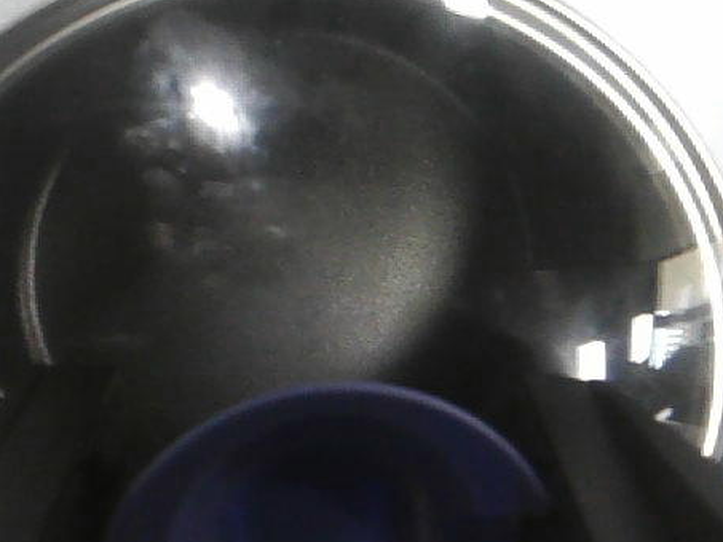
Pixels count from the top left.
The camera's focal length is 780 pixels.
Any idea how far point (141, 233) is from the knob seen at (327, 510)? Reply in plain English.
About 4.9 inches, straight-line.
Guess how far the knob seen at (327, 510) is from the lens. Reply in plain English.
Depth: 4.2 inches.
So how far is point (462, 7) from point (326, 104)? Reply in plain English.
Straight line: 3.2 inches.
